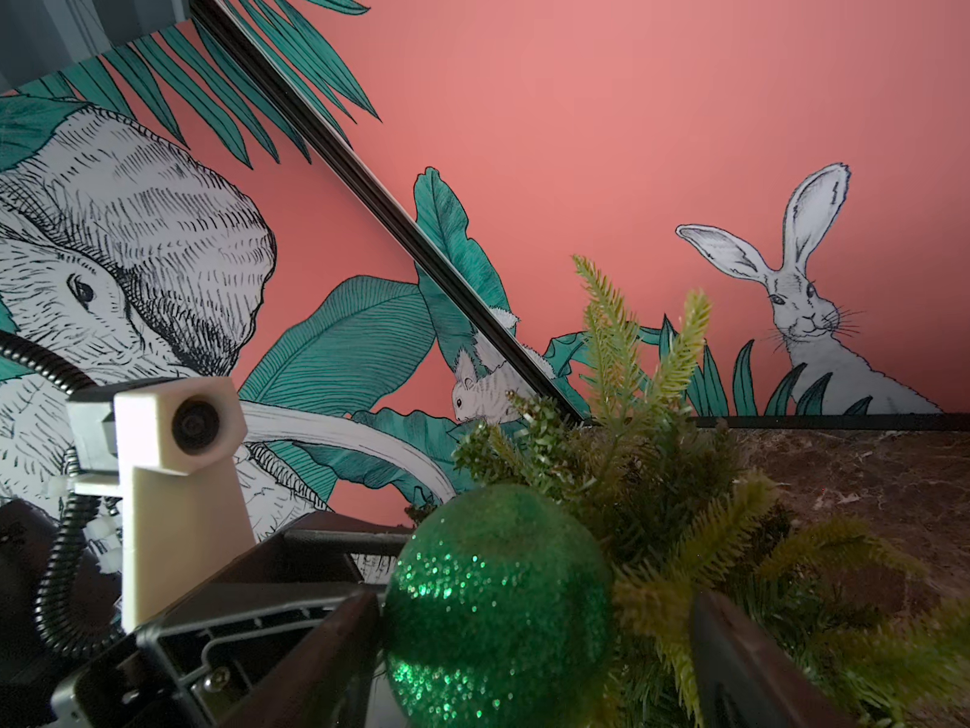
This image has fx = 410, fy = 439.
Could you work out the full three-part move from my fingertips to the glittery green ornament @ (500, 587)? No need to be exact.
=> 1 cm to the left, then 1 cm up, then 0 cm back
